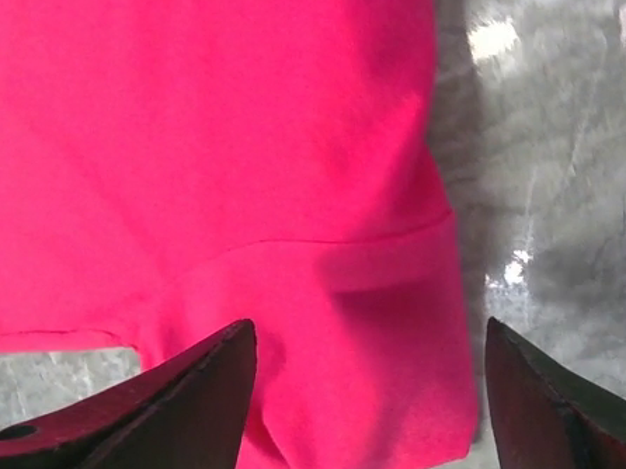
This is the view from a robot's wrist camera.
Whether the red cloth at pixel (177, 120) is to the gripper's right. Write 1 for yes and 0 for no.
0
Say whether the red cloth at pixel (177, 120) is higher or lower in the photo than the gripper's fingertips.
higher
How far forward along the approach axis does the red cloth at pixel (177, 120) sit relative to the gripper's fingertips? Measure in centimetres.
9
